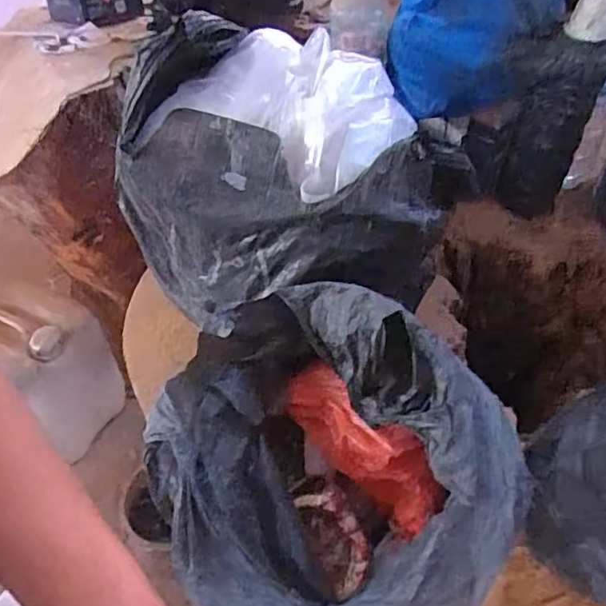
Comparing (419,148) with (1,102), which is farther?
(1,102)

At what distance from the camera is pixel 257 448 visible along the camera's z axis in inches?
22.71

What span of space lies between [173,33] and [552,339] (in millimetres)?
678

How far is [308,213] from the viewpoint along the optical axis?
0.559 m

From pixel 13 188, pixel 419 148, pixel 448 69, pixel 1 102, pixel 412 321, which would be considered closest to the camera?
pixel 412 321

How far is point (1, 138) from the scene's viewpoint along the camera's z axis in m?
0.959

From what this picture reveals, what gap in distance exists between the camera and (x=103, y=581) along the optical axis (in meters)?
0.287

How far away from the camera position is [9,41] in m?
1.099

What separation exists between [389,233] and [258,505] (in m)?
0.281

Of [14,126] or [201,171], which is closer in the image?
[201,171]

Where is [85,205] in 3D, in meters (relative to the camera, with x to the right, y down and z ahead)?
(-0.394, -0.176, 1.039)

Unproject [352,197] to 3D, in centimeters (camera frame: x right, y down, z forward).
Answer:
(4.6, -10.0, 55.6)

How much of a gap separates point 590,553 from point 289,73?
532 mm

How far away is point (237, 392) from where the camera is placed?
0.579m

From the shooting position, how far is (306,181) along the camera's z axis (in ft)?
1.846

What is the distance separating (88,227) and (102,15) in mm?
446

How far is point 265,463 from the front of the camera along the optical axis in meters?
0.576

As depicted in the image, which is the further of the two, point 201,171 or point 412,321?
point 201,171

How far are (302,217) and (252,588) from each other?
0.309m

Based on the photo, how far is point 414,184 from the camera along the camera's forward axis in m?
0.573

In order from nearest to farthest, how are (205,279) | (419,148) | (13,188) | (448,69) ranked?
(419,148) → (205,279) → (448,69) → (13,188)

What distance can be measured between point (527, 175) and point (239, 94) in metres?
0.460

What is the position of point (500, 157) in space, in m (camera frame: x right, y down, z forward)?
(0.276, -0.207, 0.833)
